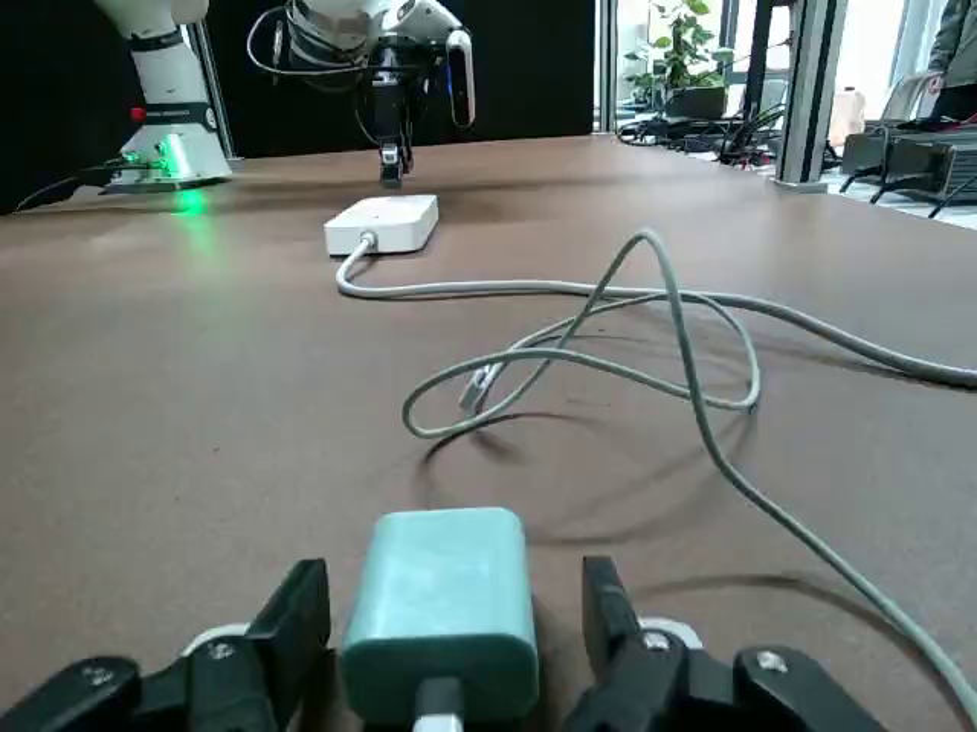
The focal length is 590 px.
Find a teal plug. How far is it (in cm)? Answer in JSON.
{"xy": [438, 644], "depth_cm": 12.2}
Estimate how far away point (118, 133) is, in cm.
123.1
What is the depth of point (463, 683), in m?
0.125
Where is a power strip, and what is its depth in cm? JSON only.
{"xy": [402, 221], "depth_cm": 52.7}
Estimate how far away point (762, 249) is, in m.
0.482
